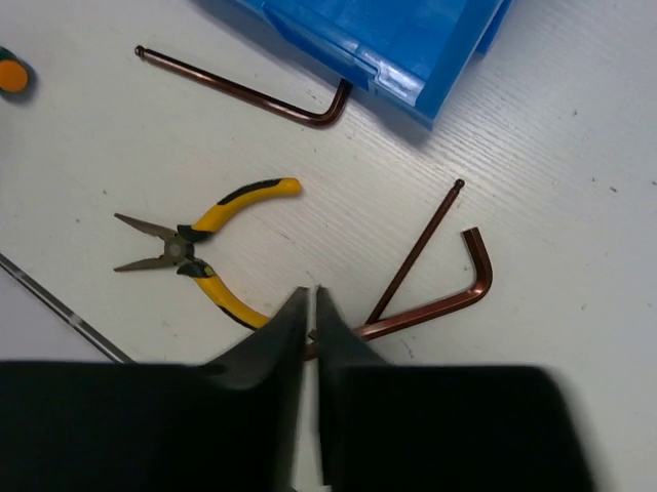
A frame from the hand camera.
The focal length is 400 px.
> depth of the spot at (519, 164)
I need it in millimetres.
About 249 mm
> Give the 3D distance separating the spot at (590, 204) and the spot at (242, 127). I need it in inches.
About 9.1 in
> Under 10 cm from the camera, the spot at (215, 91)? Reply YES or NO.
NO
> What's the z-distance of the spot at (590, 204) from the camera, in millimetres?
About 243 mm
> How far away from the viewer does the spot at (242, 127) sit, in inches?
About 11.1 in
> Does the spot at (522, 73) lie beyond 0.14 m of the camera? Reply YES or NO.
YES
